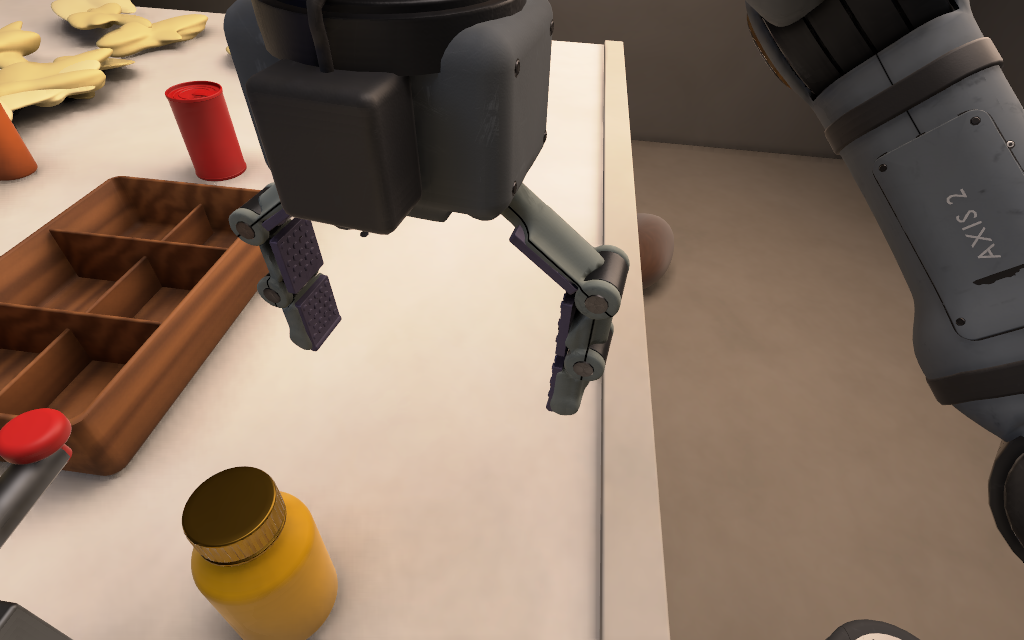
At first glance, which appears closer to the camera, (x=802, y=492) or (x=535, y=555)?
(x=535, y=555)

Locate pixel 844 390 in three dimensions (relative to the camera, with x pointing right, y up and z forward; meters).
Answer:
(0.874, -0.185, 1.425)

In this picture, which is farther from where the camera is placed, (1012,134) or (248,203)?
(1012,134)

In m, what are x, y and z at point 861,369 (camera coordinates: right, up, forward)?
(0.957, -0.135, 1.484)

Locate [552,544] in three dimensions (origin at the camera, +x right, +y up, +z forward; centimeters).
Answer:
(2.4, -13.1, 31.5)

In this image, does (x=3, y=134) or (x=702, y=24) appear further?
(x=702, y=24)

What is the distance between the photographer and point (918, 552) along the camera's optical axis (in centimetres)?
110.9

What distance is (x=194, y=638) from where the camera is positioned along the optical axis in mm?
273

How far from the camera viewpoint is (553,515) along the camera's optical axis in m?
0.329

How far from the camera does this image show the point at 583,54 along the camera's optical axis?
98.0cm

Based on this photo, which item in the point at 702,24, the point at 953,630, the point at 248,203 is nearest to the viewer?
the point at 248,203

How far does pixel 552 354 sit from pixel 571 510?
0.430 feet

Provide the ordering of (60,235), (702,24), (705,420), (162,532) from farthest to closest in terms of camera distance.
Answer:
1. (702,24)
2. (705,420)
3. (60,235)
4. (162,532)

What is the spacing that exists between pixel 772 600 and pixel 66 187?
126.4 centimetres

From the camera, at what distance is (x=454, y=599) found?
0.291m

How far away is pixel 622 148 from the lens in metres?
0.685

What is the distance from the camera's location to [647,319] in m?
1.599

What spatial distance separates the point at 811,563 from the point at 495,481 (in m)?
1.033

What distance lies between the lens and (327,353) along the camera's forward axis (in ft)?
1.373

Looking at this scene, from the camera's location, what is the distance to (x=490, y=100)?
0.418 feet

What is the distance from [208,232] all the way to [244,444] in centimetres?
25.3

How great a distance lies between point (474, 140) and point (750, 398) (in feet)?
4.674

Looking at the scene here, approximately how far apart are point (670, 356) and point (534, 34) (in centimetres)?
143.0
